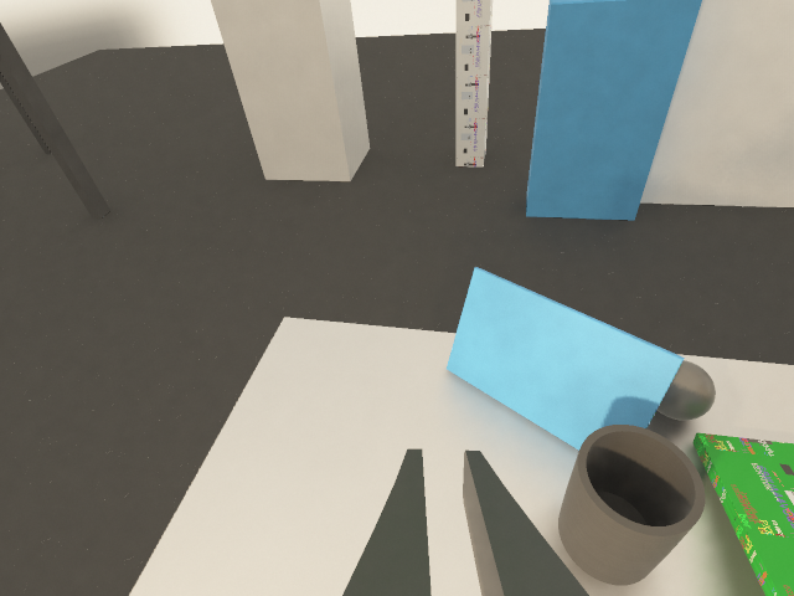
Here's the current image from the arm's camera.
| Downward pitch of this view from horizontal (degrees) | 42 |
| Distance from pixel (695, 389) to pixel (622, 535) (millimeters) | 138 |
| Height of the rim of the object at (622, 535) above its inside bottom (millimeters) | 70 |
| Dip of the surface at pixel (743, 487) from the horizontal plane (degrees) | 14 |
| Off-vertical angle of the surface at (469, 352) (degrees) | 24 |
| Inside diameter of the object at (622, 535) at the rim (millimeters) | 50 |
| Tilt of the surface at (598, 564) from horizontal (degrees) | 89 |
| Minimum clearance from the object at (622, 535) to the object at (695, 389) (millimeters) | 67 |
